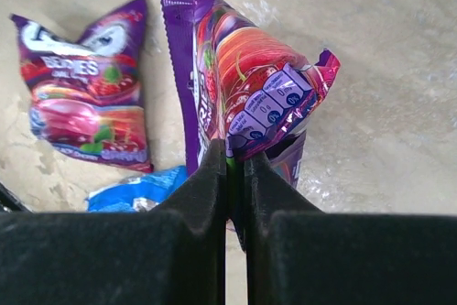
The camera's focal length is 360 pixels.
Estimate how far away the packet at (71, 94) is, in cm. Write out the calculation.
Actual size ≈ 8.9 cm
Endpoints: (32, 100), (140, 85)
Size in the image = √((140 − 32)² + (100 − 85)²) = 109 px
Distance from the camera = focal length × actual size / size in the image = 360 × 8.9 / 109 = 29.4 cm
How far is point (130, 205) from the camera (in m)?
0.315
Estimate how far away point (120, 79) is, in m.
0.291
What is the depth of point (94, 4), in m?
0.328
